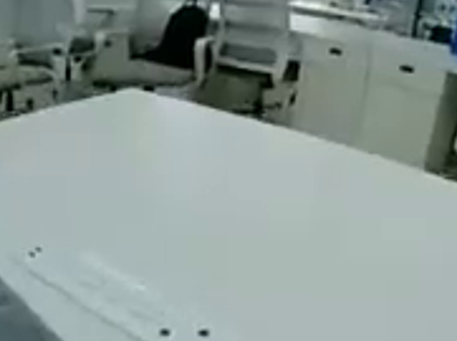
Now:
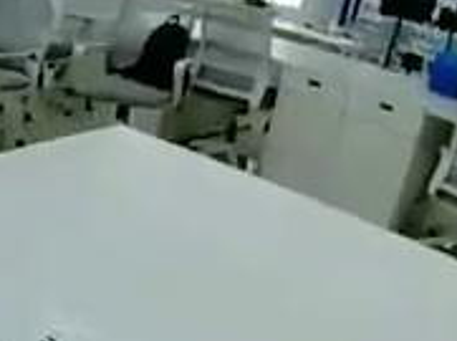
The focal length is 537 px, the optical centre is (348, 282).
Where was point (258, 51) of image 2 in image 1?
[277, 26]
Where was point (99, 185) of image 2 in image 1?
[104, 135]
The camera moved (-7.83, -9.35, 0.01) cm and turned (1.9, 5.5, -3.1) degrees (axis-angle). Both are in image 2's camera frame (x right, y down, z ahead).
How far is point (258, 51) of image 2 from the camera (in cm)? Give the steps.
In image 1: (277, 26)
Lens distortion: too large to triangulate
Depth ≈ 260.7 cm
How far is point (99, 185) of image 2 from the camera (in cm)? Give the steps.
In image 1: (104, 135)
Lens distortion: too large to triangulate
Depth ≈ 79.3 cm
